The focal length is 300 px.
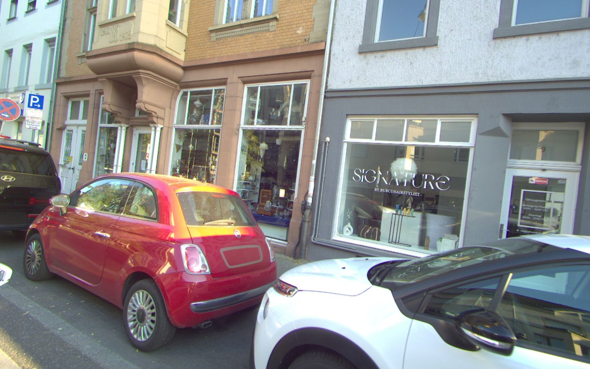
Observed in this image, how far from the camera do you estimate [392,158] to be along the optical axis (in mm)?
10779

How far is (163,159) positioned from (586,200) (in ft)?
30.9

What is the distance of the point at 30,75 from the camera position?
1355 cm

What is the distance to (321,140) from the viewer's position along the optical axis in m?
6.51

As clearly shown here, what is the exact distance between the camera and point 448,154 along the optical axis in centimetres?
868

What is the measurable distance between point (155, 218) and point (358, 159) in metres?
5.12

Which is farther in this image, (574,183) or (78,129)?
(78,129)

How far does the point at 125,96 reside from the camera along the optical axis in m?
9.36

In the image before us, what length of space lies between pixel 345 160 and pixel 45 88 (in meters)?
13.7

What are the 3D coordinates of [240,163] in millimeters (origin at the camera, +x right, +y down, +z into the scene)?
(-1465, -747, 7962)

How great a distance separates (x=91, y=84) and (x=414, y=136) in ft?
37.3

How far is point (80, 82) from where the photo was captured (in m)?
11.3

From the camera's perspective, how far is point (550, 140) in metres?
5.15

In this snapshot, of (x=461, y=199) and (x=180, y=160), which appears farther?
(x=461, y=199)

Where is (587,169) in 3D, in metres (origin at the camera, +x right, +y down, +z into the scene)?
(4.50, -0.34, 4.69)

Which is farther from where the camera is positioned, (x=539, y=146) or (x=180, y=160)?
(x=180, y=160)

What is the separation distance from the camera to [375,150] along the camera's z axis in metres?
9.12

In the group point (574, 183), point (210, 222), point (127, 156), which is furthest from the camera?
point (127, 156)

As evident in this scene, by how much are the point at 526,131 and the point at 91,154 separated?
12758 millimetres

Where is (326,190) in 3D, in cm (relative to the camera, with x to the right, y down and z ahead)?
(63, -6, 642)

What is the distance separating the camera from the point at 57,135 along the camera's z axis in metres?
12.2

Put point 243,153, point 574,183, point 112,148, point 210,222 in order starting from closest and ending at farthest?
point 210,222 < point 574,183 < point 243,153 < point 112,148

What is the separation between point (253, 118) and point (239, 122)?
41cm
